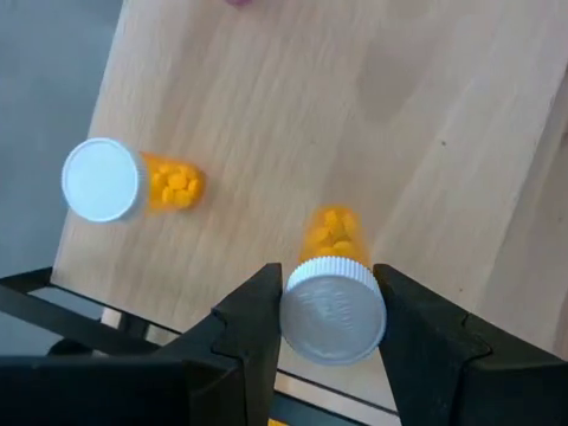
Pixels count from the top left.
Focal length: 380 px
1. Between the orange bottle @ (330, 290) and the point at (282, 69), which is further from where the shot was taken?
The point at (282, 69).
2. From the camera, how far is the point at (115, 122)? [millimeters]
Approx. 182 millimetres.
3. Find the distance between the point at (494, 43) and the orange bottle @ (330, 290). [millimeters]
Approx. 128 millimetres.
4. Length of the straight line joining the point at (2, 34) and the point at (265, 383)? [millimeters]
Approx. 1611 millimetres.
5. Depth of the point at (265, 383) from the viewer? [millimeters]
Approx. 76 millimetres.
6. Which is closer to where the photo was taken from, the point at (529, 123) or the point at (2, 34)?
The point at (529, 123).
